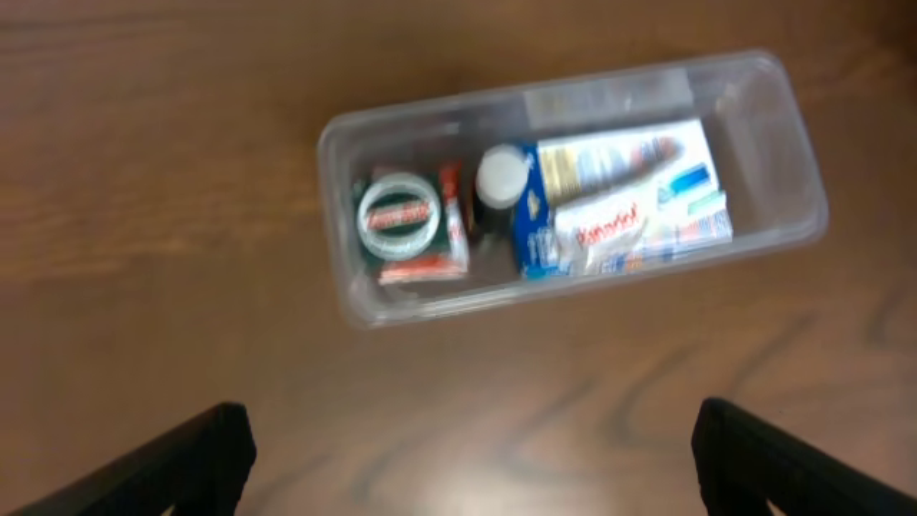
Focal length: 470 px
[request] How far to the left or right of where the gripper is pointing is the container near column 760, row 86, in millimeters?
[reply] Right 218 millimeters
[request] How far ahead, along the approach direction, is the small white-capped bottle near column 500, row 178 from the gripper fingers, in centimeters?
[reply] ~21 centimeters
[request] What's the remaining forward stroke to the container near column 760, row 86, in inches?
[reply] ~11 inches
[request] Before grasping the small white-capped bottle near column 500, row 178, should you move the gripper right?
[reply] Yes
